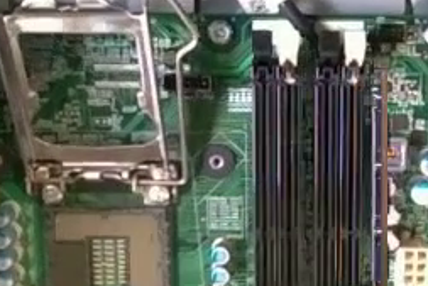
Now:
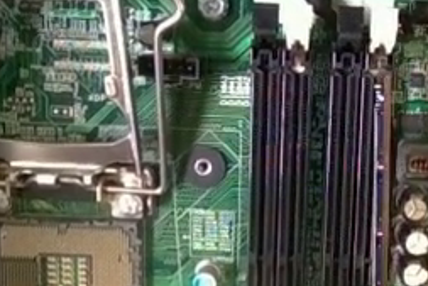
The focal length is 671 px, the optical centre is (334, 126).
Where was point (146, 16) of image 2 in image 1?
[167, 43]
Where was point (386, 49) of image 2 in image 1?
[358, 63]
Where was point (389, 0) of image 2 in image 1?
[360, 24]
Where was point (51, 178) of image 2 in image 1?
[96, 174]
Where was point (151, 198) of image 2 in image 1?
[175, 188]
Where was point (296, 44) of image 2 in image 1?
[287, 62]
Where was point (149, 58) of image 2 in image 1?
[171, 76]
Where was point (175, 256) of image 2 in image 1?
[195, 235]
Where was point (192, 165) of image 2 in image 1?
[207, 160]
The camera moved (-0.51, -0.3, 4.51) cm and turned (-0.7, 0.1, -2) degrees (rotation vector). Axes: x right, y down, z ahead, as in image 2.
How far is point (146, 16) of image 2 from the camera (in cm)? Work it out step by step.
Match in image 1: (167, 43)
Lens distortion: small
Without the rotation = (167, 43) rotated by (0.7, -0.1, 2) degrees = (169, 29)
Parallax in x = 169 − 146 = 23 px
Pixels from centre = 169 − 334 = -165 px
Depth = (focal length × move right − pixels from centre × move ahead) / parallax = (671 × (-0.51) − (-165) × 4.51) / 23 = (-342.21 − (-744.15)) / 23 = 401.94 / 23 = 17.5 cm
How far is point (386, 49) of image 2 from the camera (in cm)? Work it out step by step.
Match in image 1: (358, 63)
Lens distortion: small
Without the rotation = (358, 63) rotated by (0.7, -0.1, 2) degrees = (359, 56)
Parallax in x = 359 − 386 = -27 px
Pixels from centre = 359 − 334 = 25 px
Depth = (focal length × move right − pixels from centre × move ahead) / parallax = (671 × (-0.51) − 25 × 4.51) / (-27) = (-342.21 − 112.75) / (-27) = -454.96 / (-27) = 16.9 cm
